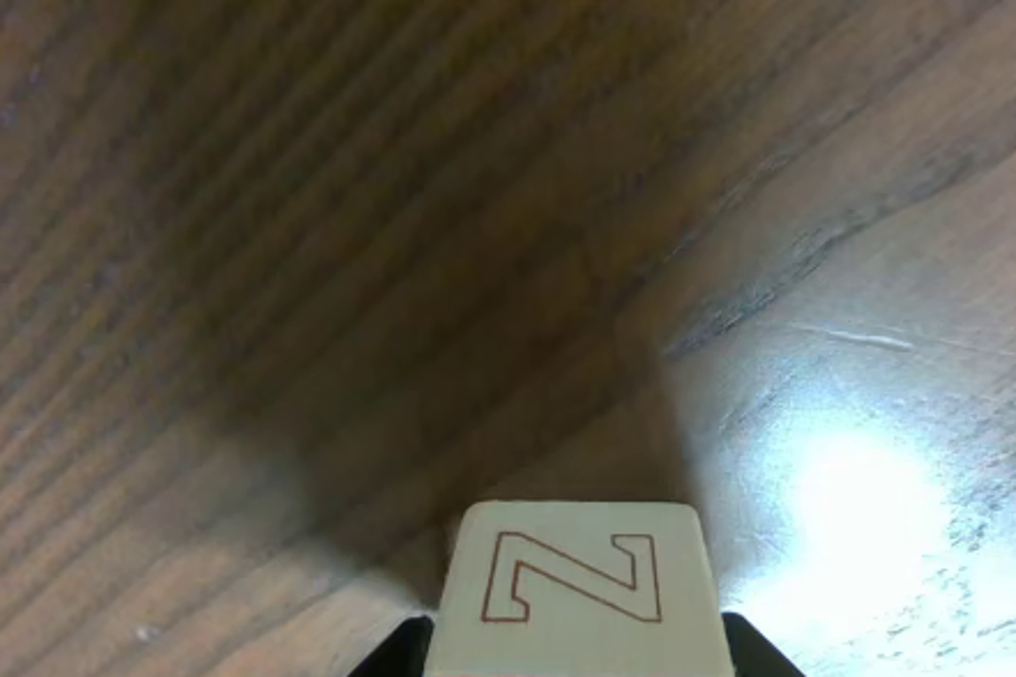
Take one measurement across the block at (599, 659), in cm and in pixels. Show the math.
Physical span ~ 3.0 cm
Endpoints: (427, 659), (729, 659)
Apparent span = 729 - 427 = 302 px
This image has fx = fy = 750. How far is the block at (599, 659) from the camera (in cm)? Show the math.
Depth = focal length * physical span / apparent span = 750 * 3.0 / 302 = 7.5 cm
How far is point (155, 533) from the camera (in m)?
0.102
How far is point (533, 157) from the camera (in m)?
0.080
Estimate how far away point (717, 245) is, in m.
0.083
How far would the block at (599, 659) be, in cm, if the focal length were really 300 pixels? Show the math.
Depth = focal length * physical span / apparent span = 300 * 3.0 / 302 = 3.0 cm
